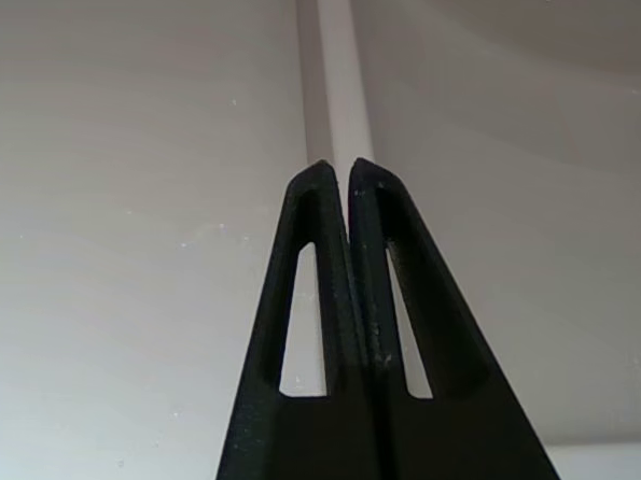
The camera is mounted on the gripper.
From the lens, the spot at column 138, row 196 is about 31.7 centimetres away.
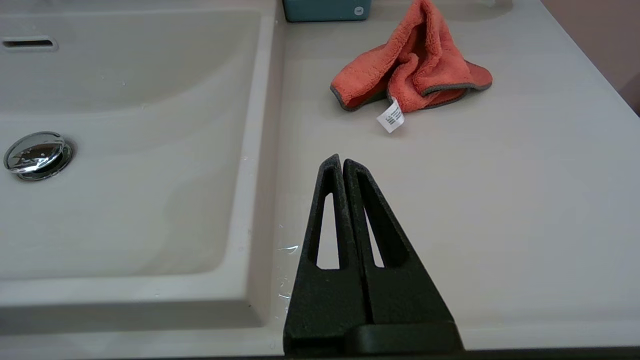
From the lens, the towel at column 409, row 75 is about 31.8 centimetres away.
